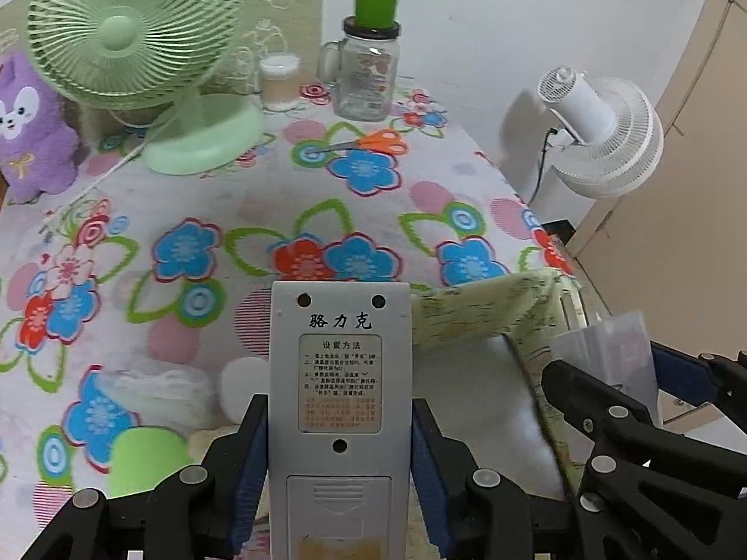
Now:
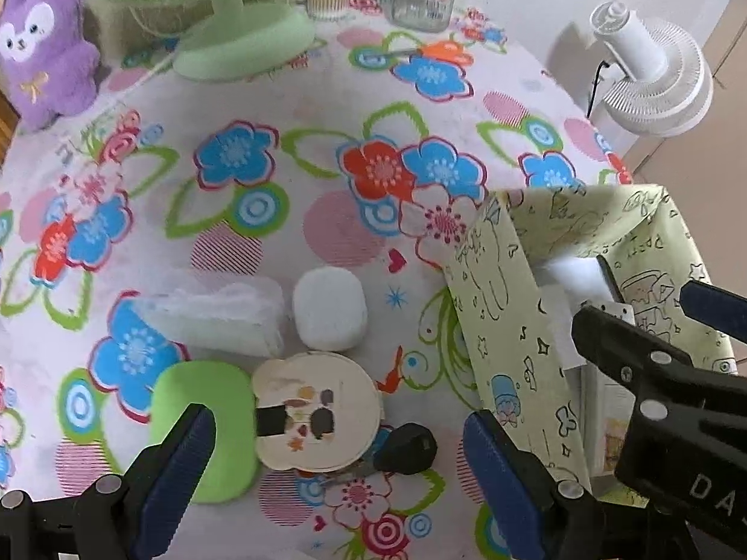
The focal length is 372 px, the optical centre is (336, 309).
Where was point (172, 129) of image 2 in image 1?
[136, 222]
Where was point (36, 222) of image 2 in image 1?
[21, 293]
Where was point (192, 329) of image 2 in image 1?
[142, 403]
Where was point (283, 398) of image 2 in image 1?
hidden
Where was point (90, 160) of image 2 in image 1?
[68, 243]
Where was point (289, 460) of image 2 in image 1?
hidden
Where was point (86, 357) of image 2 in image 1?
[60, 416]
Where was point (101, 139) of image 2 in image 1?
[77, 223]
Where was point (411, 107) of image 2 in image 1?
[340, 203]
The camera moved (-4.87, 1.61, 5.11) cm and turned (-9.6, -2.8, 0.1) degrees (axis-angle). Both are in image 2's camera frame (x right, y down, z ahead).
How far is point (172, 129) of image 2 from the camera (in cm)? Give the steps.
In image 1: (136, 222)
Lens distortion: too large to triangulate
Depth by eye: about 30.6 cm
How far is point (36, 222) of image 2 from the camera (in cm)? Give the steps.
In image 1: (21, 293)
Lens distortion: too large to triangulate
Depth by eye: about 27.9 cm
